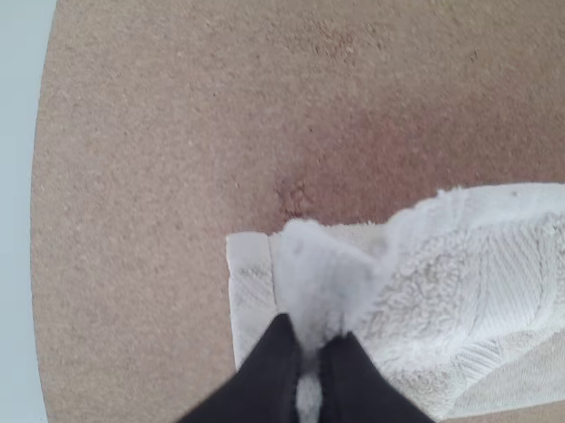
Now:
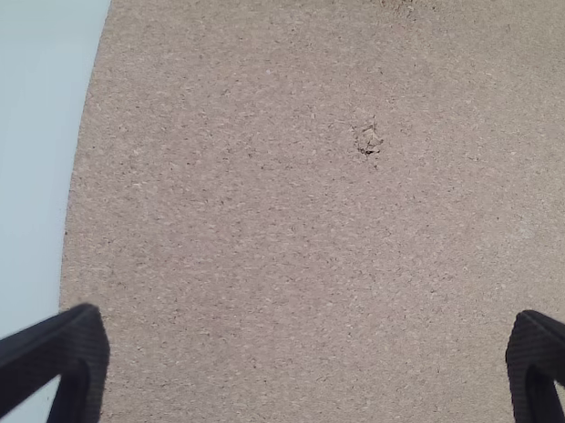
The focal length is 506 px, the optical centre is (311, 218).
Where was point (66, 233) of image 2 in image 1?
[33, 296]
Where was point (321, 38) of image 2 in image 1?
[245, 98]
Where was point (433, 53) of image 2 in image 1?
[374, 99]
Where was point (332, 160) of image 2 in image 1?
[258, 228]
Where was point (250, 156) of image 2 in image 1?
[178, 227]
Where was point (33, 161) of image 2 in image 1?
out of view
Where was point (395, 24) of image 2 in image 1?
[330, 70]
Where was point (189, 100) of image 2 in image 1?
[118, 176]
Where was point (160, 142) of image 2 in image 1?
[98, 217]
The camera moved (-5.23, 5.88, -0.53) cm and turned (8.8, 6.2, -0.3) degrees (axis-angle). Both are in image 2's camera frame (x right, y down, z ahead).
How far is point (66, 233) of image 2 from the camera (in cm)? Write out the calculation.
Match in image 1: (33, 296)
Lens distortion: too large to triangulate
Depth ≈ 18.2 cm
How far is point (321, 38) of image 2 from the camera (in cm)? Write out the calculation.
Match in image 1: (245, 98)
Lens distortion: too large to triangulate
Depth ≈ 20.4 cm
